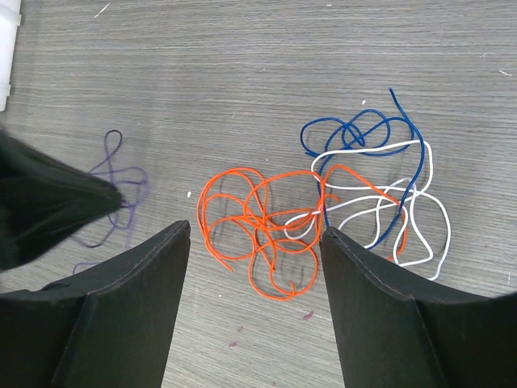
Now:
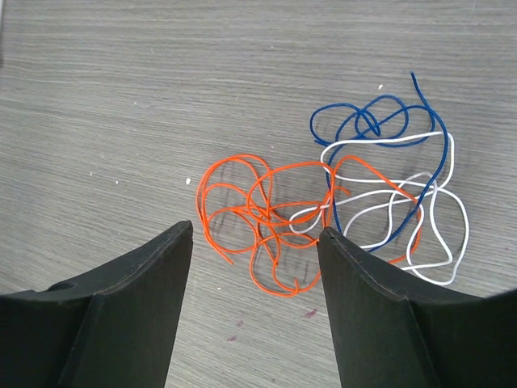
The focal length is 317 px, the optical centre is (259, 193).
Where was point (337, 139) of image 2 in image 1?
[326, 150]
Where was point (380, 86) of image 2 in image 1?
[363, 102]
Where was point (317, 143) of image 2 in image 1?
[308, 155]
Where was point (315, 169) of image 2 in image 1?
[307, 179]
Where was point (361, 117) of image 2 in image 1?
[347, 130]
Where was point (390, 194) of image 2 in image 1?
[377, 199]
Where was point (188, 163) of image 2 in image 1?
[189, 178]
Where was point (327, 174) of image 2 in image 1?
[318, 183]
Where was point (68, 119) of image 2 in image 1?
[75, 140]
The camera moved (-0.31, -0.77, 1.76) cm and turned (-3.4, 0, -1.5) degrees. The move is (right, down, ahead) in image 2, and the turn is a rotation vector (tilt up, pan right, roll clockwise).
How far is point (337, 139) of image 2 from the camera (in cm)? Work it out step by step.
Match in image 1: (326, 150)
Lens distortion: small
Corrected for the turn = (326, 150) rotated by (3.4, 0, 1.5) degrees = (328, 132)
Shift in x = 328 - 337 = -9 px, too small to triangulate
Depth ≈ 23.6 cm
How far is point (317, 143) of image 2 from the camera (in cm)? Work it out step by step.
Match in image 1: (308, 155)
Lens distortion: small
Corrected for the turn = (308, 155) rotated by (3.4, 0, 1.5) degrees = (310, 137)
Shift in x = 310 - 317 = -7 px, too small to triangulate
Depth ≈ 24.0 cm
